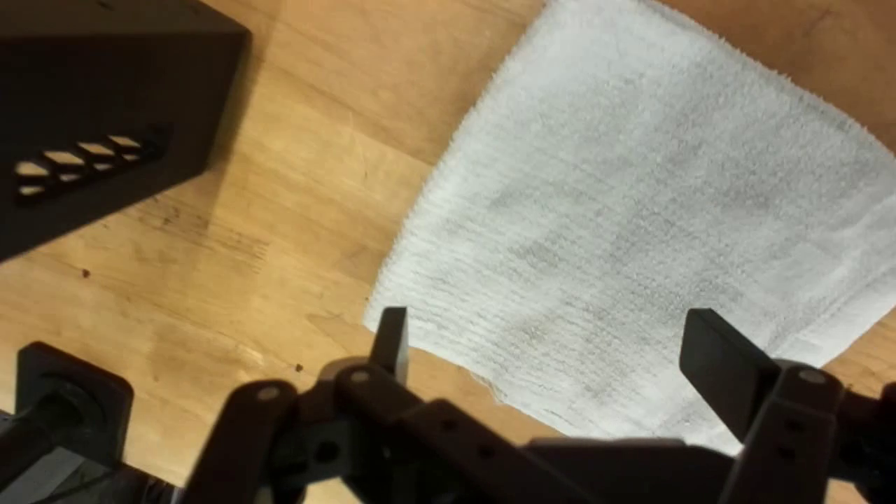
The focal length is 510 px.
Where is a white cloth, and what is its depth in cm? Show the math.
Position in the image: (654, 186)
Edge pixels: (456, 132), (842, 350)
Apparent size = √((842 - 456)² + (350 - 132)²) = 443 px
True size ≈ 20.9 cm
Depth = focal length × true size / apparent size = 510 × 20.9 / 443 = 24.1 cm
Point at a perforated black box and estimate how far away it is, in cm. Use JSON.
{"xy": [120, 67], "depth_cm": 17.7}
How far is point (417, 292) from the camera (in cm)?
26.9
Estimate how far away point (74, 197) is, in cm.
19.3
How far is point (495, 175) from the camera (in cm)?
24.5
